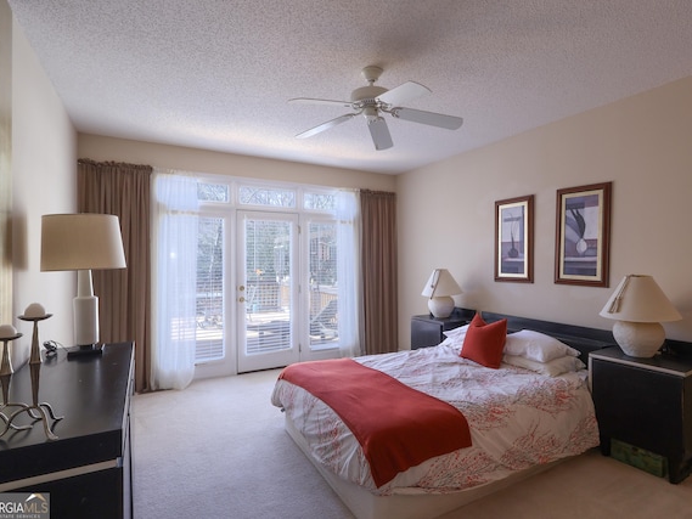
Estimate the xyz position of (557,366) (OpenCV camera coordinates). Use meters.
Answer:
(1.63, 0.82, 2.86)

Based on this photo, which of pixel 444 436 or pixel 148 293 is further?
pixel 148 293

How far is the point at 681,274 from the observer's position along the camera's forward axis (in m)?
2.62

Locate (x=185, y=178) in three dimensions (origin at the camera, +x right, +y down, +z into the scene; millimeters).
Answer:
(-1800, -918, 4356)

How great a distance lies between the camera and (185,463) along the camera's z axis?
2.74 meters

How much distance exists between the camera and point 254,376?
4.69 metres

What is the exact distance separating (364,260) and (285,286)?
45.8 inches

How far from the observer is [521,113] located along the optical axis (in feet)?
10.7

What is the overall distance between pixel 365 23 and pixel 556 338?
289cm

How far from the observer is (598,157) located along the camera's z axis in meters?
3.12

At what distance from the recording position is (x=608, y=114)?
303cm

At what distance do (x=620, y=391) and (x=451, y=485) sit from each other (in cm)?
144

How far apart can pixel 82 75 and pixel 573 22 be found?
3.16 meters

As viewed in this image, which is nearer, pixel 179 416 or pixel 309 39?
pixel 309 39

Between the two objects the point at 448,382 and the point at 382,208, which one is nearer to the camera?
the point at 448,382

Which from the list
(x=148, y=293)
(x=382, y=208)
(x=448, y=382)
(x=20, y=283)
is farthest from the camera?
(x=382, y=208)

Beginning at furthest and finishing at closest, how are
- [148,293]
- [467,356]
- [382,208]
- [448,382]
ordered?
[382,208] → [148,293] → [467,356] → [448,382]

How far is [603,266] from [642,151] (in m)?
0.94

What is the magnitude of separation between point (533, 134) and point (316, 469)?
11.5 ft

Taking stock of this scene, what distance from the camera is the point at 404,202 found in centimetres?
551

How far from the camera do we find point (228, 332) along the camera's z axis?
4677mm

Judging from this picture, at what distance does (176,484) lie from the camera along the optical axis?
2.48 m

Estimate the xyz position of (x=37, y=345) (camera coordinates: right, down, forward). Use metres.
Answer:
(-1.34, 0.37, 1.70)
